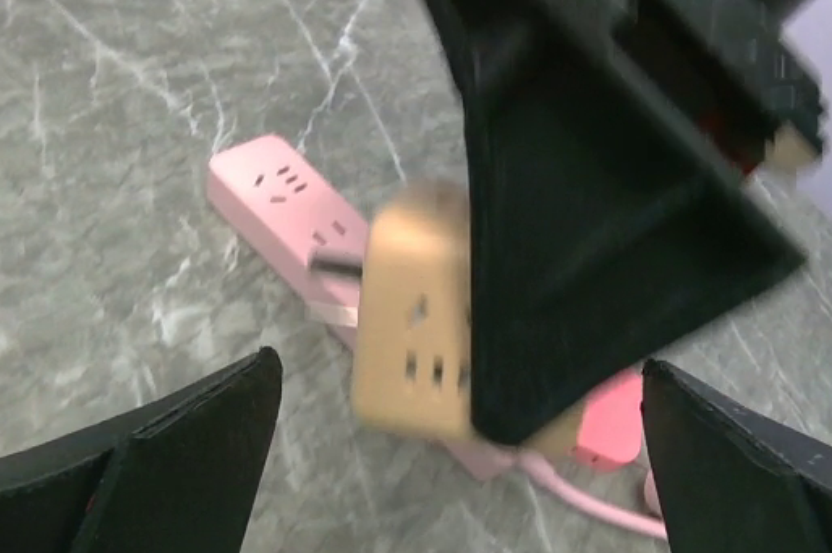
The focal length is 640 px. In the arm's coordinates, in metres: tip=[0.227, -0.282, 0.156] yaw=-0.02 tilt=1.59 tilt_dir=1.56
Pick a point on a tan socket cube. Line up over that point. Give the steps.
Tan socket cube: pixel (411, 364)
Where the gripper would land: (458, 370)
Error right in the image ~ -0.010 m
Error up in the image ~ 0.002 m
Image right, in the arm's axes = (cos(yaw), sin(yaw)) = (cos(-0.02), sin(-0.02)) = (1.000, -0.020)
Image up, in the arm's axes = (-sin(yaw), cos(yaw)) = (0.020, 1.000)
Move = error right * image right + error up * image up = -0.010 * (1.000, -0.020) + 0.002 * (0.020, 1.000) = (-0.010, 0.002) m
New position = tip + move = (0.227, -0.282) + (-0.010, 0.002) = (0.217, -0.280) m
Distance to move = sqrt((-0.010)**2 + 0.002**2) = 0.010 m
Lined up before moving (within 0.02 m)? 0.010 < 0.02, so yes
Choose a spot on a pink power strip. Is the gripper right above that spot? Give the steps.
Pink power strip: pixel (285, 211)
Where the gripper would land: (458, 370)
Error right in the image ~ -0.049 m
Error up in the image ~ 0.140 m
Image right, in the arm's axes = (cos(yaw), sin(yaw)) = (cos(-0.02), sin(-0.02)) = (1.000, -0.020)
Image up, in the arm's axes = (-sin(yaw), cos(yaw)) = (0.020, 1.000)
Move = error right * image right + error up * image up = -0.049 * (1.000, -0.020) + 0.140 * (0.020, 1.000) = (-0.046, 0.141) m
New position = tip + move = (0.227, -0.282) + (-0.046, 0.141) = (0.181, -0.141) m
Distance to move = sqrt((-0.046)**2 + 0.141**2) = 0.148 m
Lined up (within 0.02 m)? 0.148 >= 0.02, so no
